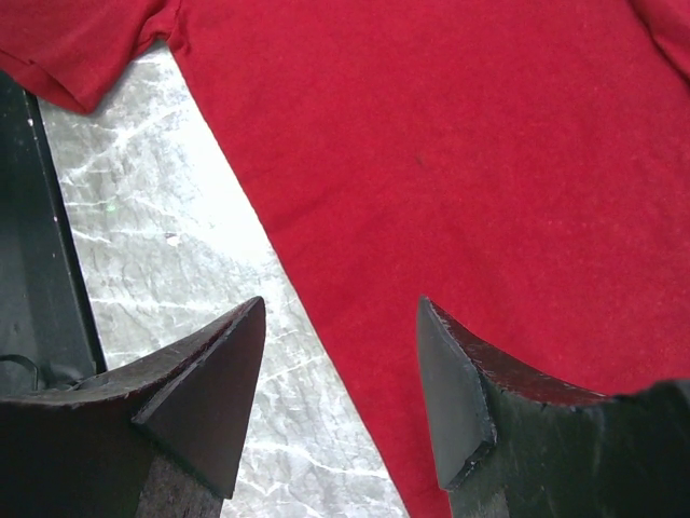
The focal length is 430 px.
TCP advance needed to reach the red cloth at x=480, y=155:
0.154 meters
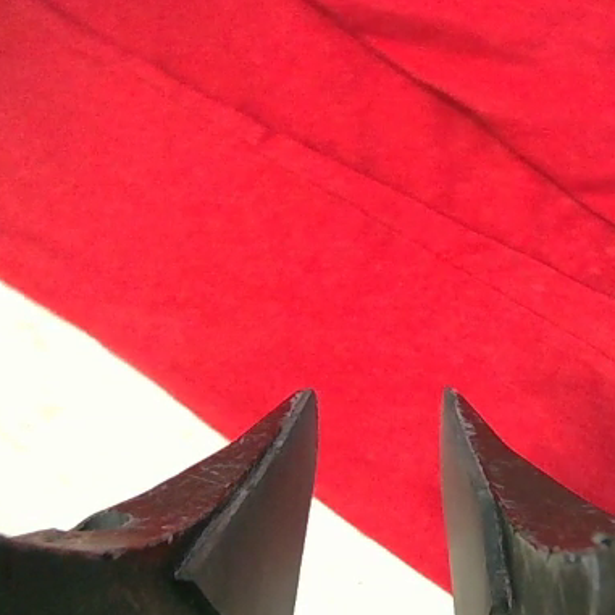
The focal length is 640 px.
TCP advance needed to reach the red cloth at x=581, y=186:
0.111 meters
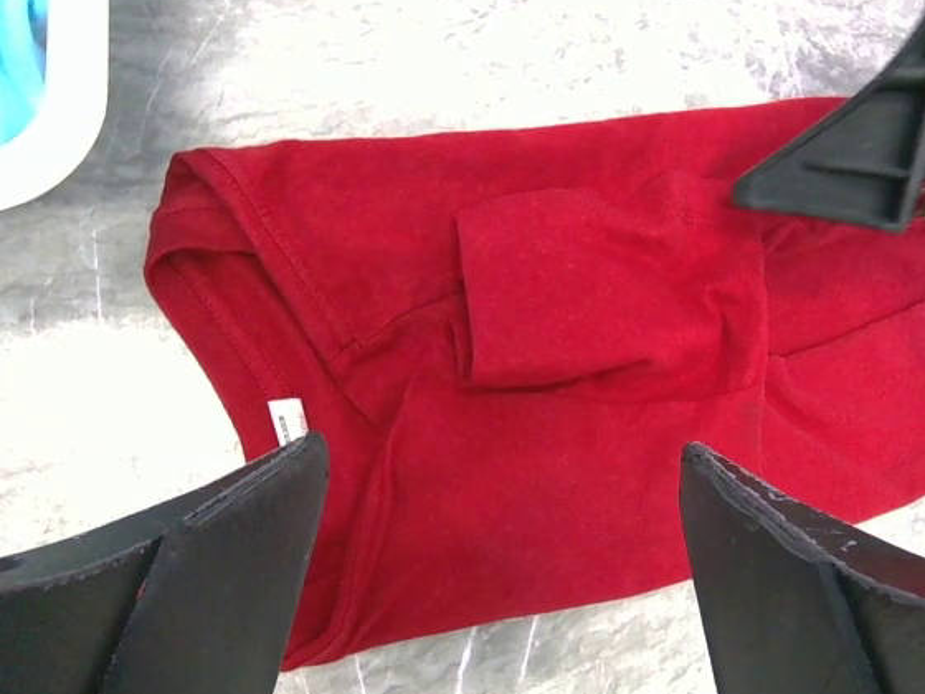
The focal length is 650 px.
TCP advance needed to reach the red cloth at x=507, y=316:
0.132 meters
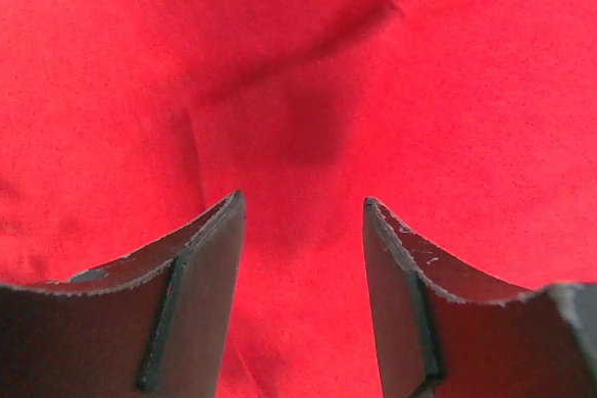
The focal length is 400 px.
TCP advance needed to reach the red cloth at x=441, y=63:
0.102 meters
